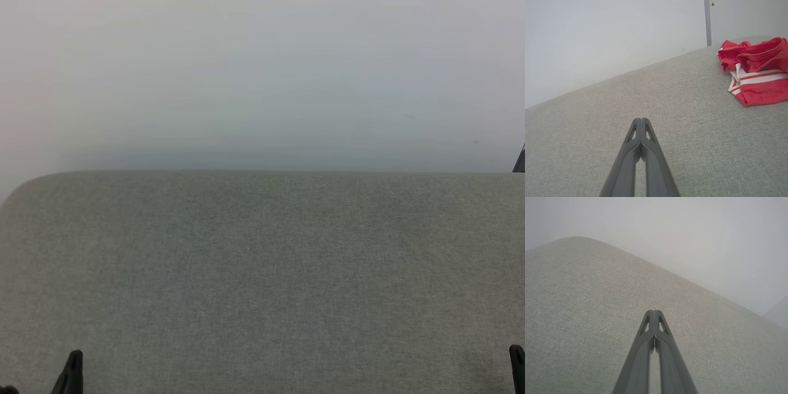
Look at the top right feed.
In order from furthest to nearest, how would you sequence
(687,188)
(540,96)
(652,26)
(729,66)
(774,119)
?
(540,96) → (652,26) → (729,66) → (774,119) → (687,188)

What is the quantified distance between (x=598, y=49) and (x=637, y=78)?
32.2cm

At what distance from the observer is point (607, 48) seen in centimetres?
56.4

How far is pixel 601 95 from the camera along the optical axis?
1.132 ft

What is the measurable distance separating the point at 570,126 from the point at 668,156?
22.5 cm

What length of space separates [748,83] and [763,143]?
85 millimetres

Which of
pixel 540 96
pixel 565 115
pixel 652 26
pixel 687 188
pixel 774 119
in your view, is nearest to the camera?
pixel 687 188

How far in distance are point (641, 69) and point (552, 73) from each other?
1.599 feet

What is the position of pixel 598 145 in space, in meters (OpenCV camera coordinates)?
(-0.097, 0.080, 0.218)

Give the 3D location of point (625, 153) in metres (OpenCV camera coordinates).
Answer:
(-0.017, 0.030, 0.072)

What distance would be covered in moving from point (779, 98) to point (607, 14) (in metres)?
0.56

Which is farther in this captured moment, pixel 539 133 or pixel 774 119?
pixel 539 133

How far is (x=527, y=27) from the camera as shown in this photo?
47.0 centimetres

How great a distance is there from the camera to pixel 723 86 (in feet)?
0.83

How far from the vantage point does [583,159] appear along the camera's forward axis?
20.5 centimetres

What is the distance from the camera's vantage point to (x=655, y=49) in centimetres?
59.3

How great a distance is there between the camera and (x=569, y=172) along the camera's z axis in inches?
7.67

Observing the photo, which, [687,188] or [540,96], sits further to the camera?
[540,96]

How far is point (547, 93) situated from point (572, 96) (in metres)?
0.40

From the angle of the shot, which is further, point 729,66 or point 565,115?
point 565,115

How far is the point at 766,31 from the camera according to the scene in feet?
2.05

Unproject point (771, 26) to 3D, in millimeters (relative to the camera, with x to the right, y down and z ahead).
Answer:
(487, -308, 614)

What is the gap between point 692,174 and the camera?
0.16 meters
